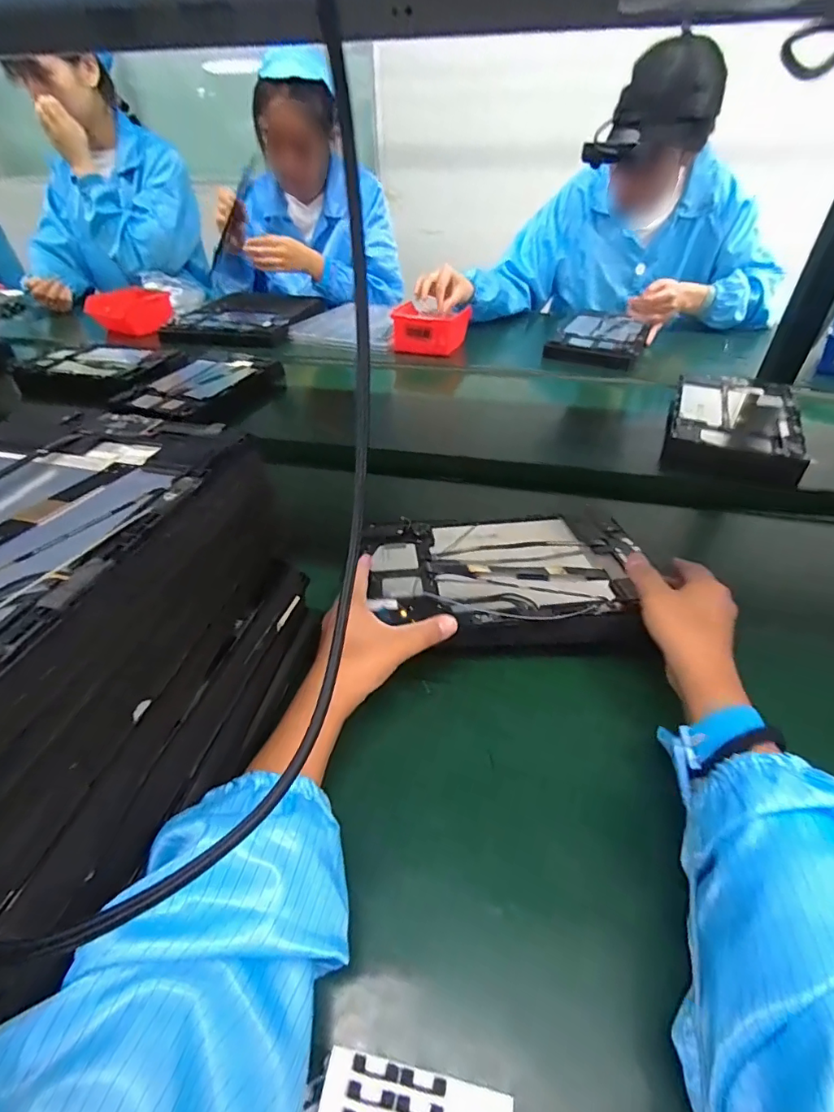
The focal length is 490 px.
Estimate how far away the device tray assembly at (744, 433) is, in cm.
66.7
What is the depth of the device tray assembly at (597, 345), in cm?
90.9
